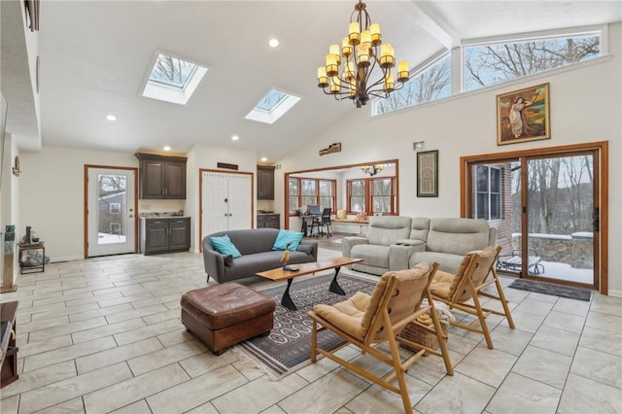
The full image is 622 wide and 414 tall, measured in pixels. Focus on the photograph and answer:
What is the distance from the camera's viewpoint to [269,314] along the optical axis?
2.71 metres

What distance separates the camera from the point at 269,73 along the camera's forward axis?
517 centimetres

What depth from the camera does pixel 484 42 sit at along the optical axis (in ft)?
16.1

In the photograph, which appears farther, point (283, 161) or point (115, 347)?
point (283, 161)

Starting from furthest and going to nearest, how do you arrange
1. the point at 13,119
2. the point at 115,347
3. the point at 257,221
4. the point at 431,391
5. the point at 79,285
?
the point at 257,221
the point at 79,285
the point at 13,119
the point at 115,347
the point at 431,391

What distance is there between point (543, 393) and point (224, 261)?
3.55m

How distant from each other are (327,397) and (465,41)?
587 centimetres

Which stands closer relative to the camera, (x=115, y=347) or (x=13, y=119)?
(x=115, y=347)

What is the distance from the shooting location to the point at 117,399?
184 cm

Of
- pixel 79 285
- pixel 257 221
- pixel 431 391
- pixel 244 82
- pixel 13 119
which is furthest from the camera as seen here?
pixel 257 221

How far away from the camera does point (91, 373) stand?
83.7 inches

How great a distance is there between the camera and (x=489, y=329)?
9.34ft

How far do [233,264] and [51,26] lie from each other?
3.69m

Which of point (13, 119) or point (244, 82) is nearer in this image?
point (13, 119)

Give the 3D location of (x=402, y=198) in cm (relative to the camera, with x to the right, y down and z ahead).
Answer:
(192, -17, 600)

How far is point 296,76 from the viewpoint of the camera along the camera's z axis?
539cm

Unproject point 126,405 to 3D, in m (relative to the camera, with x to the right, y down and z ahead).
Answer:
(-1.14, 1.24, 1.79)

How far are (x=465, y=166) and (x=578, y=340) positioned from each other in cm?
318

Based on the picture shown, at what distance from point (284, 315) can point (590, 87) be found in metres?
5.03

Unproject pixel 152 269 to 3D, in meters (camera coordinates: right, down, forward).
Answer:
(-2.94, 1.16, 5.32)

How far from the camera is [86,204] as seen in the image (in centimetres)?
641

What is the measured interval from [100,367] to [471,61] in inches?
259

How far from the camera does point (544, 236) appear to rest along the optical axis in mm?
4496
